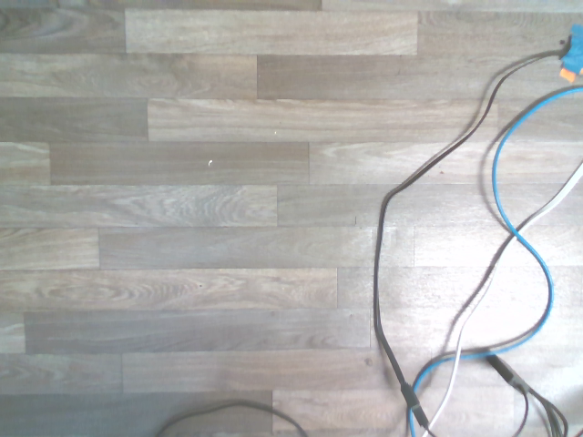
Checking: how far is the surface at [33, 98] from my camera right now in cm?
The camera is 85.4 centimetres from the surface at [33, 98].
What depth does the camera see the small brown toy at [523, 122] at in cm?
I don't see a small brown toy.
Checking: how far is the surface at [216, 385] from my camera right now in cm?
Maybe 90.0 centimetres.
